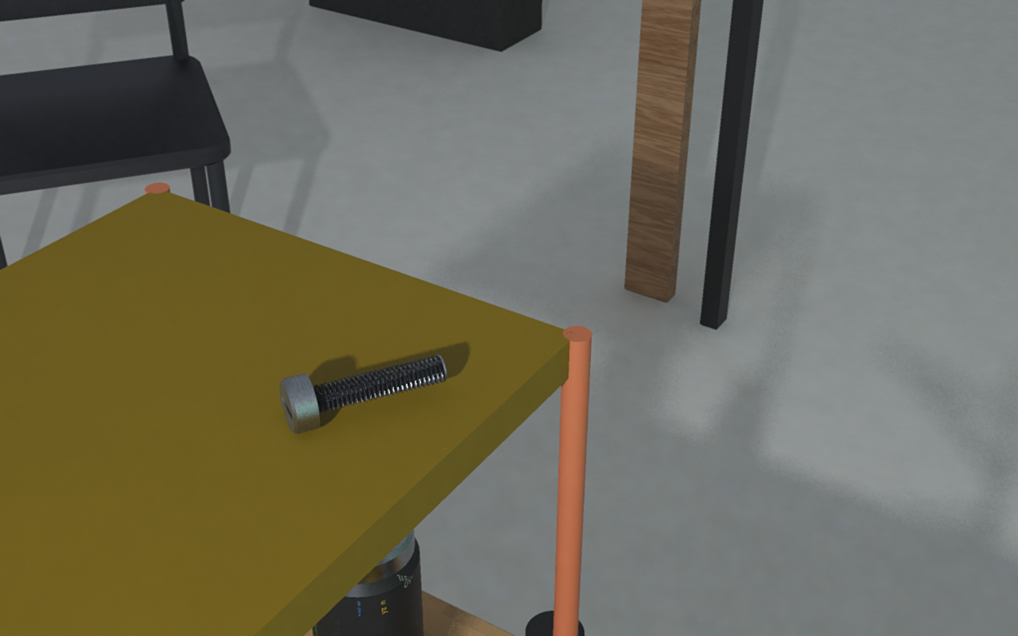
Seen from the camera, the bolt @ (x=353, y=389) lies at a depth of 417 mm.
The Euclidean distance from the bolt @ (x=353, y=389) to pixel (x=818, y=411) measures 1815 mm.
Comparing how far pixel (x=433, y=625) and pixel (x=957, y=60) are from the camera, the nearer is pixel (x=433, y=625).
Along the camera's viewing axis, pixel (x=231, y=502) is 388 mm out.
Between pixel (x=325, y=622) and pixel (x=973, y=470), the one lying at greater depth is pixel (x=973, y=470).
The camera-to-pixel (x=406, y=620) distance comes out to 685 mm.
